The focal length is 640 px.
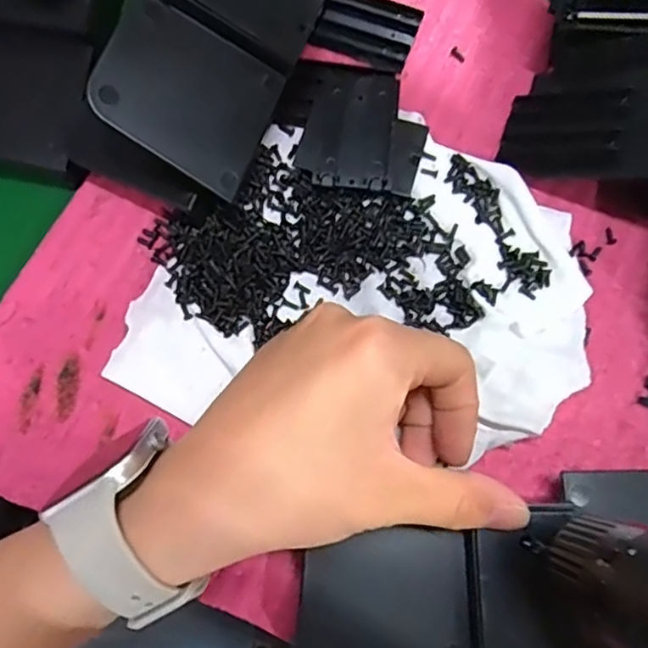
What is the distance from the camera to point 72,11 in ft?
0.964

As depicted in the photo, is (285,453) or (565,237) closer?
(285,453)

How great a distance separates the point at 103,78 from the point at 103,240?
0.071m

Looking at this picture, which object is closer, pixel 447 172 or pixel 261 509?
pixel 261 509

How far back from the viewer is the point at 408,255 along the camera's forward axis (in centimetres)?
28.5

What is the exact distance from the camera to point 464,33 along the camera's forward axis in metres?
0.317

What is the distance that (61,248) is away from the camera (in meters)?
0.288

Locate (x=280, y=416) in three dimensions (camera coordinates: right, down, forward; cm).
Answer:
(-1.4, 2.9, 19.6)

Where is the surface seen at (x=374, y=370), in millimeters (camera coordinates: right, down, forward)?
(16, 14, 199)

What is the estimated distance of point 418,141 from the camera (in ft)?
0.943

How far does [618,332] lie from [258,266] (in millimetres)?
162

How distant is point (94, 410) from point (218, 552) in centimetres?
10.5

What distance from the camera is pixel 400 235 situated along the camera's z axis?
11.32 inches

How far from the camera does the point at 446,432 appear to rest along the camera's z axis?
0.783 feet

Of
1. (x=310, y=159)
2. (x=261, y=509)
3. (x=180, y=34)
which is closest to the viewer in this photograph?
(x=261, y=509)

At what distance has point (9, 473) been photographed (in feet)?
0.881

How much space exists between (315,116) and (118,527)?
0.196 m

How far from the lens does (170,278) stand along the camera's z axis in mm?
282

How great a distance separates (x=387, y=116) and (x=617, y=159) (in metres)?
0.101

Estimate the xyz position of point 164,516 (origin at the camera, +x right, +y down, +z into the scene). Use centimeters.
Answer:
(-4.8, 5.9, 19.4)

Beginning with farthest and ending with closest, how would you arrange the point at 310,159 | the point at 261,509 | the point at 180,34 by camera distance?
the point at 310,159 > the point at 180,34 > the point at 261,509

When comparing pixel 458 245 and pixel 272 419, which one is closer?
pixel 272 419

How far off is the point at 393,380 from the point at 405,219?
4.39 inches
